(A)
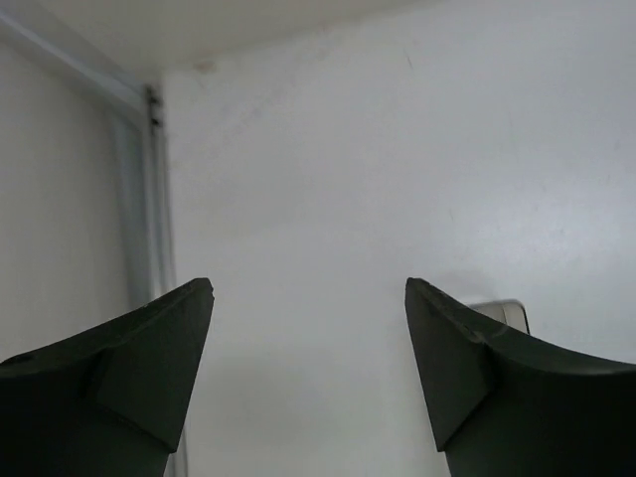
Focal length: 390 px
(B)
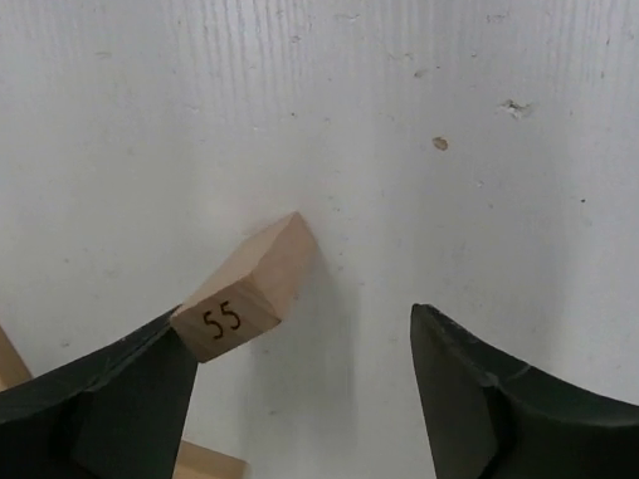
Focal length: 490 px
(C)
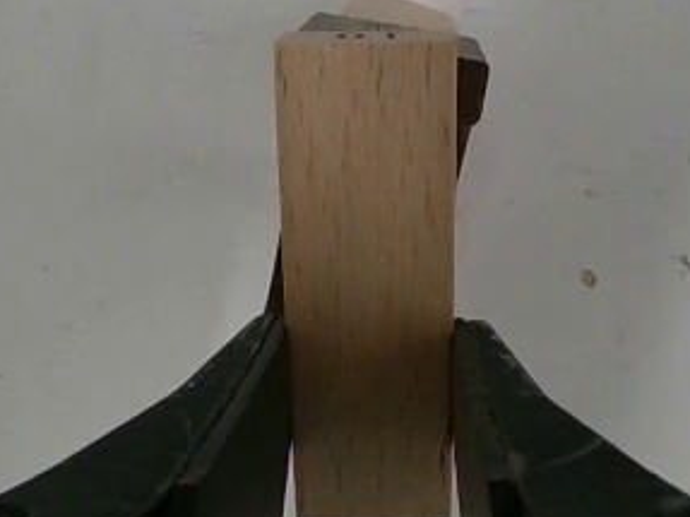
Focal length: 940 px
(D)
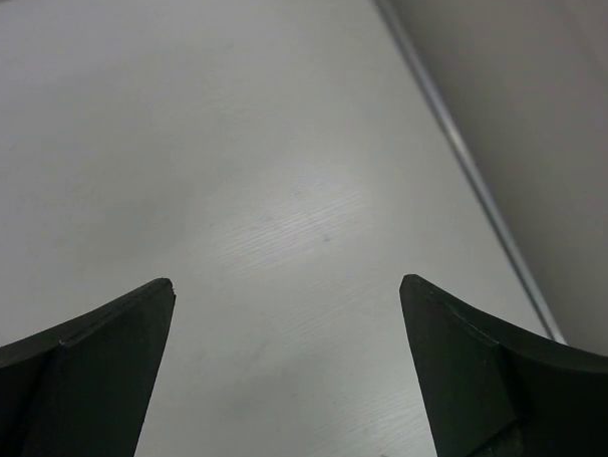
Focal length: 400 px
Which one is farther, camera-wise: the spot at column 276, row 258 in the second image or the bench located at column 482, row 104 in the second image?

The bench located at column 482, row 104 in the second image

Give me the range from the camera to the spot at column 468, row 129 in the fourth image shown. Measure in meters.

About 0.499 m

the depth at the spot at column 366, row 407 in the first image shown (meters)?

About 0.373 m

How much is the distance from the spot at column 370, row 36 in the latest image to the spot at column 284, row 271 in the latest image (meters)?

About 0.296 m

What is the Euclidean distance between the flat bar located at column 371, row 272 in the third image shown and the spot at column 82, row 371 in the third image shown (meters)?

About 0.162 m

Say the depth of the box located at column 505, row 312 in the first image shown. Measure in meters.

About 0.358 m

